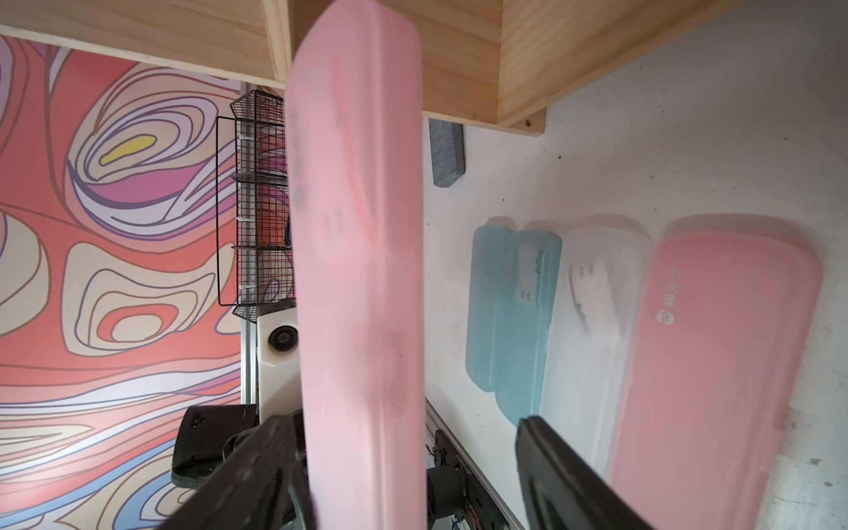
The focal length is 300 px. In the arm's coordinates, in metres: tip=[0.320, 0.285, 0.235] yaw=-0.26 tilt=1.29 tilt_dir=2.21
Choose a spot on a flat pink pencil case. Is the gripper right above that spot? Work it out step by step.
Flat pink pencil case: pixel (715, 367)
Where the gripper would land: (772, 388)
Gap right in the image ~ -0.023 m
Gap up in the image ~ 0.008 m
Image right, in the arm's axes = (cos(yaw), sin(yaw)) = (cos(-0.26), sin(-0.26)) = (0.966, -0.257)
Image up, in the arm's axes = (-sin(yaw), cos(yaw)) = (0.257, 0.966)
Move = gap right * image right + gap up * image up = -0.023 * (0.966, -0.257) + 0.008 * (0.257, 0.966) = (-0.020, 0.014) m
Target = tip + move = (0.320, 0.285) + (-0.020, 0.014) = (0.300, 0.299) m
Distance to move = sqrt((-0.020)**2 + 0.014**2) = 0.024 m
Lined up (within 0.02 m)? 0.024 >= 0.02, so no
